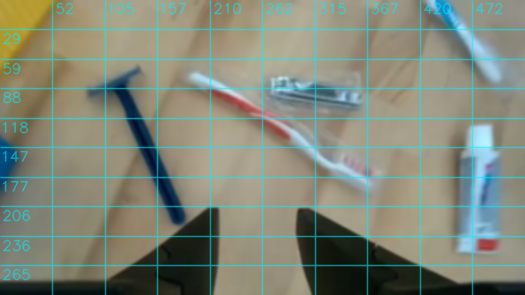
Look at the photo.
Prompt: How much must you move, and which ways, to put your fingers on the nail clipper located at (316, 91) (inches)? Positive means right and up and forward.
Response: 2.1, 1.3, 5.7

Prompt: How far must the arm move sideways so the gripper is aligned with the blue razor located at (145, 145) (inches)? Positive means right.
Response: -2.8

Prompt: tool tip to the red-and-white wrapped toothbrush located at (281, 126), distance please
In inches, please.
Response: 5.3

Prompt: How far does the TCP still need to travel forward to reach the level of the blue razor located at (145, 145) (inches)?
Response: 4.2

